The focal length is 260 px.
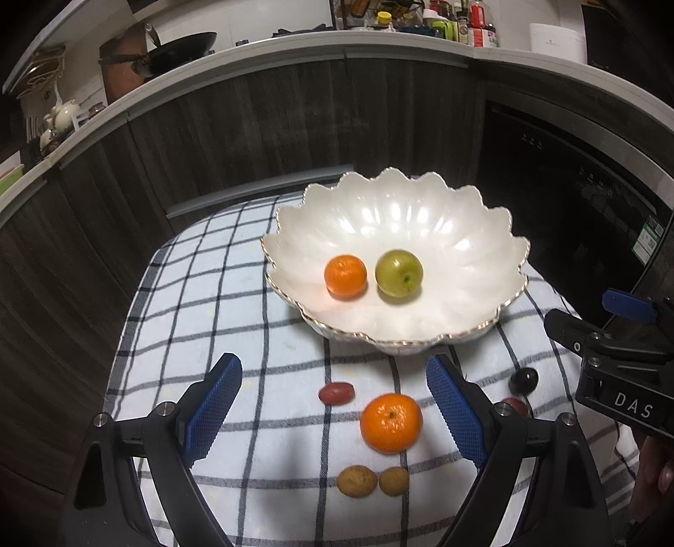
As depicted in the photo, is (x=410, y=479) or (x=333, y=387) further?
(x=333, y=387)

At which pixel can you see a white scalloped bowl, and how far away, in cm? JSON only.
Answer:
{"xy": [463, 319], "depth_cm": 22.4}

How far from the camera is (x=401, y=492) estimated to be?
13.4cm

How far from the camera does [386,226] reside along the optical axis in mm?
353

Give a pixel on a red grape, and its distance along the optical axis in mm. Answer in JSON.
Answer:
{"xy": [335, 393], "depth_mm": 196}

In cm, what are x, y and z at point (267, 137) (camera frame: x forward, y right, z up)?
(57.4, -17.1, 38.3)

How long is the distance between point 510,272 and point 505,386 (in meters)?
0.111

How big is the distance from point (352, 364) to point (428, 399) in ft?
0.248

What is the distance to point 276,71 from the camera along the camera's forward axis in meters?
0.446

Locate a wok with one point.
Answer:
(181, 48)

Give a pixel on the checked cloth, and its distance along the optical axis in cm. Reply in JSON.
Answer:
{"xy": [236, 319], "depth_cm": 27.3}

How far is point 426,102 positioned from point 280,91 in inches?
15.41

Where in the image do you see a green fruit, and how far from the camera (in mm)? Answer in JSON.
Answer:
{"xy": [398, 274], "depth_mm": 238}

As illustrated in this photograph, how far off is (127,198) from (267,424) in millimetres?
794

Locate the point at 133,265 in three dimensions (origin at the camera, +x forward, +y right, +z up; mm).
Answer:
(748, -745, 76)

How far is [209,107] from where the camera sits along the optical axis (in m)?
0.474

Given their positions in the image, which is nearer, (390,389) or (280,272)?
(390,389)

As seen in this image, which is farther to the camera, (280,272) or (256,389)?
(280,272)

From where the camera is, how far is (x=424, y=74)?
482 millimetres

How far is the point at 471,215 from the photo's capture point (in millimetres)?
297

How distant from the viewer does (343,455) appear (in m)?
0.169

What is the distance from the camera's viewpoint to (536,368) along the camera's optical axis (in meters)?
0.185
